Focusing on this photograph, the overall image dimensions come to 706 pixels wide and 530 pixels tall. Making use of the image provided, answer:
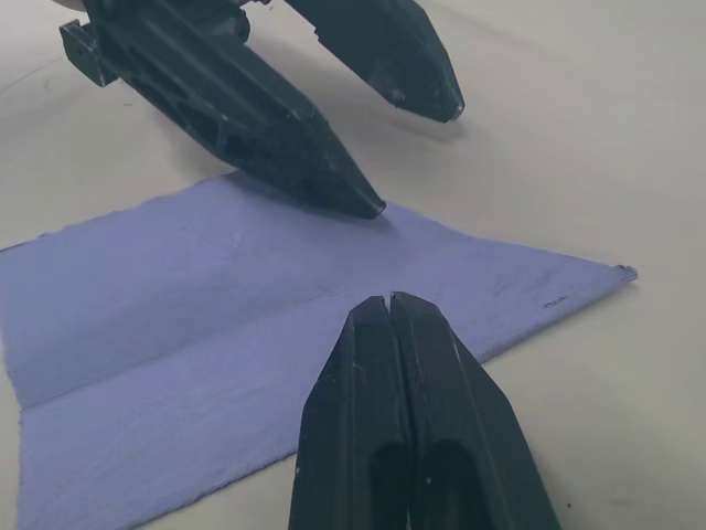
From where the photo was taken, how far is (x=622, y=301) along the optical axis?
0.351 ft

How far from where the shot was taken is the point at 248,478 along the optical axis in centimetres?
8.5

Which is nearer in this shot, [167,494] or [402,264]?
[167,494]

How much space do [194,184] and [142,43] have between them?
0.160 ft

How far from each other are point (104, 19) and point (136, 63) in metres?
0.012

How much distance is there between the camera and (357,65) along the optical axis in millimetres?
151

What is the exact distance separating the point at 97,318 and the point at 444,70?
127 millimetres

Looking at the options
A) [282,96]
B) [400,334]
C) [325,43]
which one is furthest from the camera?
[325,43]

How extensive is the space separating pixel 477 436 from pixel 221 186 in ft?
0.380

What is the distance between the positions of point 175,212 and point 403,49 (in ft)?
0.296

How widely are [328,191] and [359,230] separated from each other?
0.014 meters

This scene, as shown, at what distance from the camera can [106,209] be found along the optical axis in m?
0.145

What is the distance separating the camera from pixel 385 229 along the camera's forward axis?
125mm

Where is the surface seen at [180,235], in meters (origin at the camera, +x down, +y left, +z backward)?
(-0.008, 0.052, -0.130)

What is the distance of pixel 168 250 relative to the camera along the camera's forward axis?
127 mm

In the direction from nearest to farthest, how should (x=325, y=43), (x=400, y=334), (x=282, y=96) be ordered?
(x=400, y=334) → (x=282, y=96) → (x=325, y=43)

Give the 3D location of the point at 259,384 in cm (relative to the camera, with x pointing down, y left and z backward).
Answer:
(2.8, 2.1, -9.7)

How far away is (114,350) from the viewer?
0.346 feet

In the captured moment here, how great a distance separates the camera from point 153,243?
0.129 metres

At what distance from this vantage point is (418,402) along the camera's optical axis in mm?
61

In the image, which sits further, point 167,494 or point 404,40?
point 404,40

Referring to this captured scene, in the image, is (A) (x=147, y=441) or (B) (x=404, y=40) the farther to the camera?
(B) (x=404, y=40)

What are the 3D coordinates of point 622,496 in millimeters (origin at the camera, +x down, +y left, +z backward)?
(46, -53, -84)
